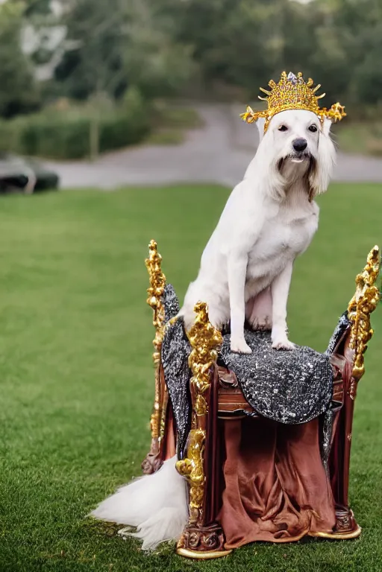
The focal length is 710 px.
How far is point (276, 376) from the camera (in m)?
2.055
